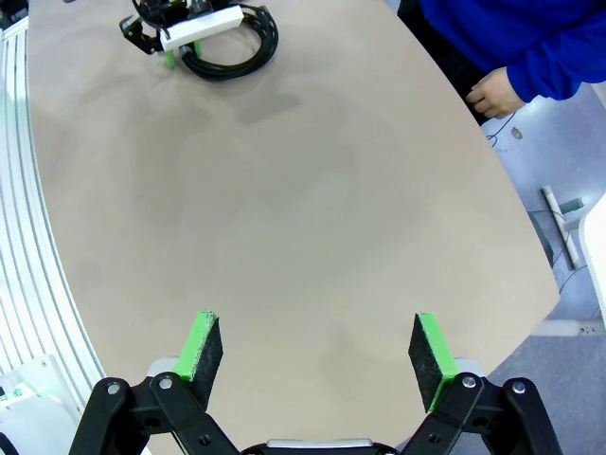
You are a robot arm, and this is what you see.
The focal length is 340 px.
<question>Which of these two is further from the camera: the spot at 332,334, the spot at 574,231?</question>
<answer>spot at 574,231</answer>
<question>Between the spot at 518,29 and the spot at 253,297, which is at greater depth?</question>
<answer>spot at 518,29</answer>
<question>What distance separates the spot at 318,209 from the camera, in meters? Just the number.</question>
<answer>0.397</answer>
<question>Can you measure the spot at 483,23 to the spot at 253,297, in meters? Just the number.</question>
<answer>0.614</answer>
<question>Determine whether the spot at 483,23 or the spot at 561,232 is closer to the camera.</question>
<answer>spot at 483,23</answer>
